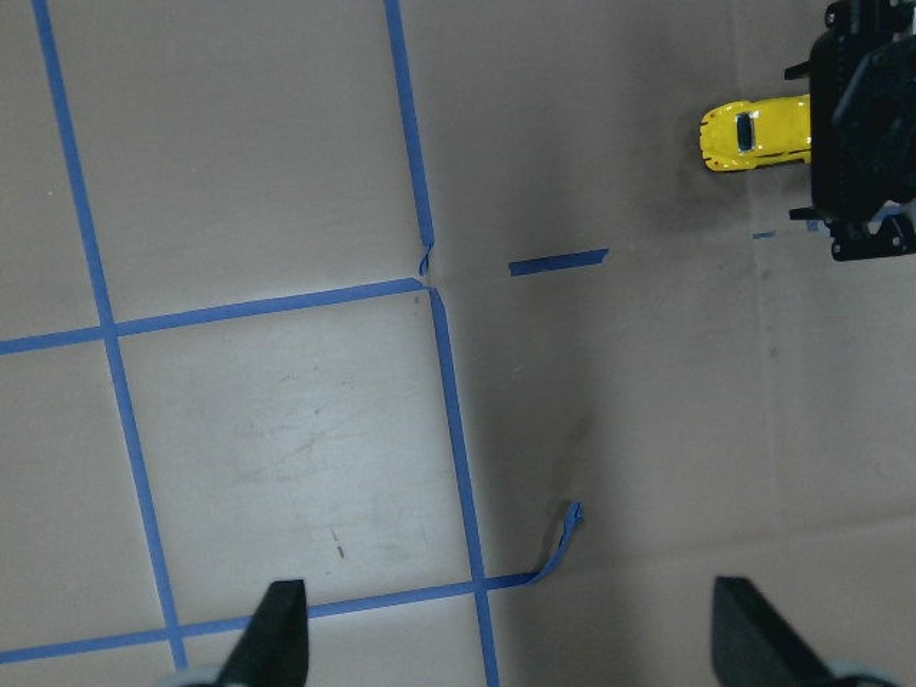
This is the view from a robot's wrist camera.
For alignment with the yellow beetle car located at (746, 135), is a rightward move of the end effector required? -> yep
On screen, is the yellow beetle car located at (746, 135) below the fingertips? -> nope
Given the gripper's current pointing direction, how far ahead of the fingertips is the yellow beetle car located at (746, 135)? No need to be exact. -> 31 centimeters
